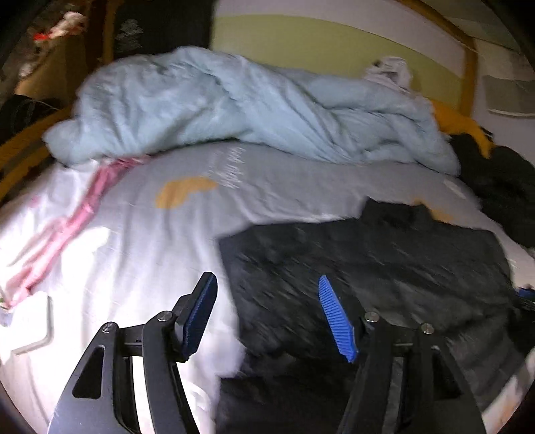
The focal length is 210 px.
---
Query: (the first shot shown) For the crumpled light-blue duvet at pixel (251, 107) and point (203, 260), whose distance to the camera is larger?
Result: the crumpled light-blue duvet at pixel (251, 107)
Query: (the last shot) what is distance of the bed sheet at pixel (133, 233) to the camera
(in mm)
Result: 291 millimetres
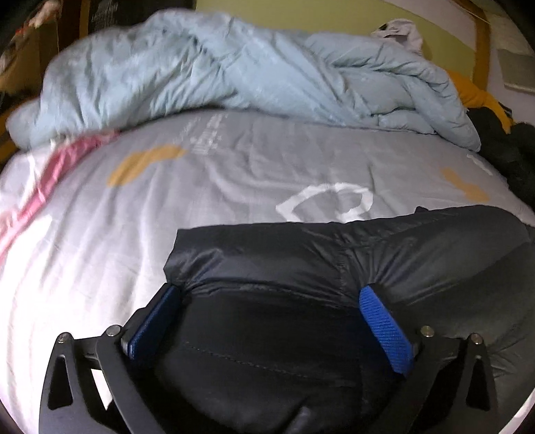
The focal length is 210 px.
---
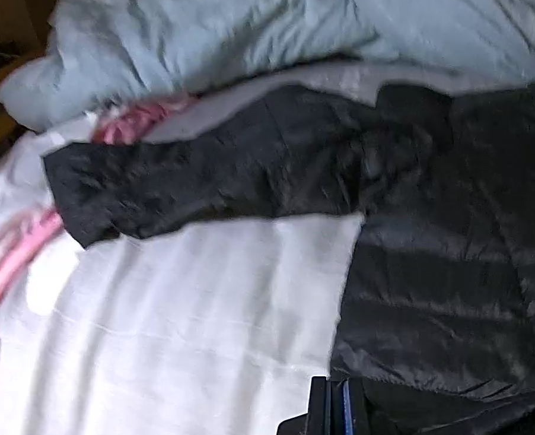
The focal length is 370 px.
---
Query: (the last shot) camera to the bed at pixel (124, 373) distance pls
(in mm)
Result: 182 millimetres
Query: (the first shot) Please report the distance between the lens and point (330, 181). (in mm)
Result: 475 millimetres
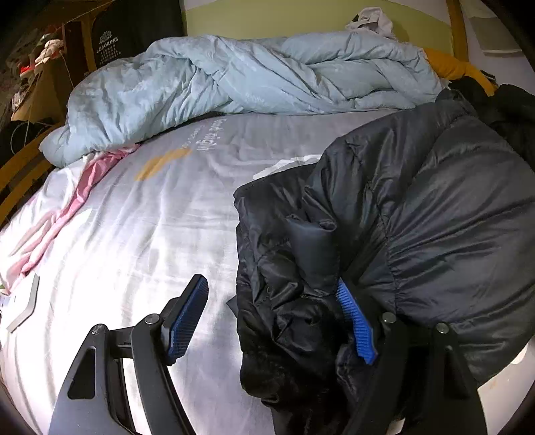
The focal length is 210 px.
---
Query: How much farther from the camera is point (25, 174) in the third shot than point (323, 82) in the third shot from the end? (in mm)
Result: 55 millimetres
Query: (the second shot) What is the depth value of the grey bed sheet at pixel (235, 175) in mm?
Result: 260 millimetres
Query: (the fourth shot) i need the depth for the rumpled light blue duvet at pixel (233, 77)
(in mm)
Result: 446 millimetres
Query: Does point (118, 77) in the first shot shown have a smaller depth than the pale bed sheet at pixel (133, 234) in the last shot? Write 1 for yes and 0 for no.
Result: 0
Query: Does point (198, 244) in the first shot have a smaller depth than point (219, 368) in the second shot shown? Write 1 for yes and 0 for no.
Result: 0
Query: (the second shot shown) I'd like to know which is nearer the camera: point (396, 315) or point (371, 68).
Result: point (396, 315)
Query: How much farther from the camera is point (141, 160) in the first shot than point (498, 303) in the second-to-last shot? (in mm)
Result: 350 millimetres
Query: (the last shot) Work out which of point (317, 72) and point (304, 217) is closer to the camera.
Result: point (304, 217)
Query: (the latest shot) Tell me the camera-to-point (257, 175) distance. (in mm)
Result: 284 millimetres
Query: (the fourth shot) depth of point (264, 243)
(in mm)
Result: 112 millimetres
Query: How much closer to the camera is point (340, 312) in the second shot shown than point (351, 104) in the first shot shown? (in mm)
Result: 412 millimetres
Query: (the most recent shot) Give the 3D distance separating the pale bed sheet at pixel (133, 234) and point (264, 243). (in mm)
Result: 190 millimetres
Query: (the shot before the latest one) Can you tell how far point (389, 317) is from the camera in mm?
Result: 156 millimetres
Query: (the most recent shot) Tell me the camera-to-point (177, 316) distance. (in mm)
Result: 74 millimetres
